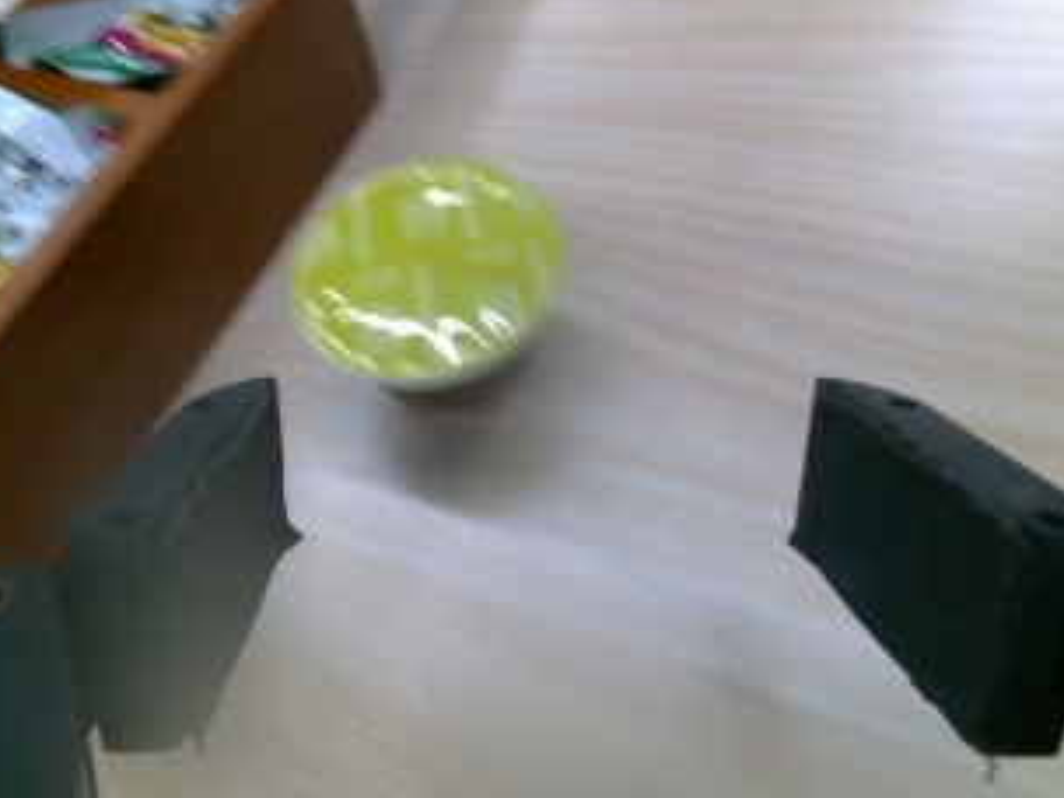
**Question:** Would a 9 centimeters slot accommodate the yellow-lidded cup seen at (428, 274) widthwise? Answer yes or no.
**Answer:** Yes

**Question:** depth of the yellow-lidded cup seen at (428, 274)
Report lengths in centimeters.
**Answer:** 14.7

